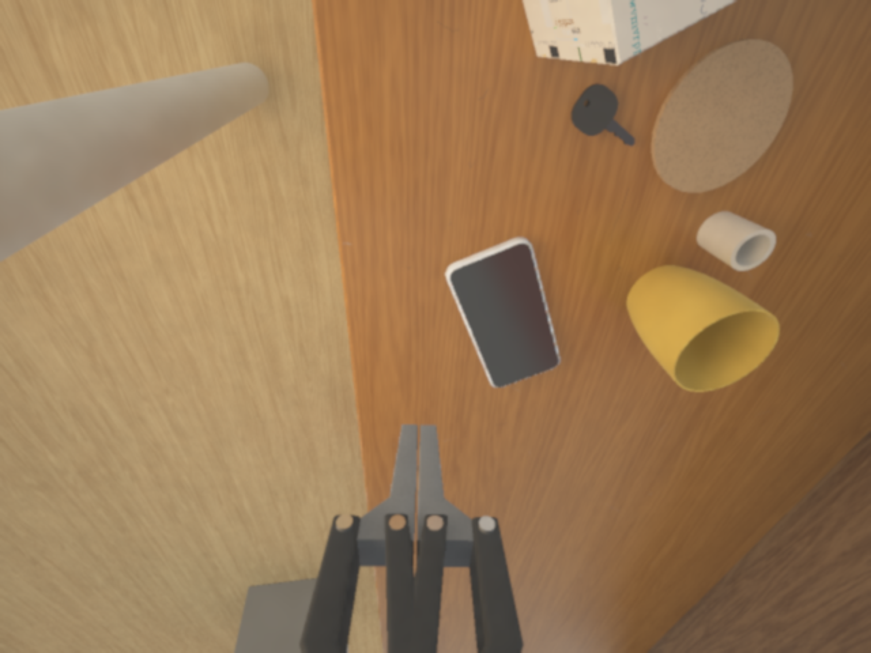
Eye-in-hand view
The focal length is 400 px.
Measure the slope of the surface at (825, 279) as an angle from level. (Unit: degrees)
0

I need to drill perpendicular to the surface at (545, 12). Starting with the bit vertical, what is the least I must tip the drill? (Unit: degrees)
90

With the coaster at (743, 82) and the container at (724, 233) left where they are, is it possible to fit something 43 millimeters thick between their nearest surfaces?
No

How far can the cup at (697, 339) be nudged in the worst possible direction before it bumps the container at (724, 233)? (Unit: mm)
13

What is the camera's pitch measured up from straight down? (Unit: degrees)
36

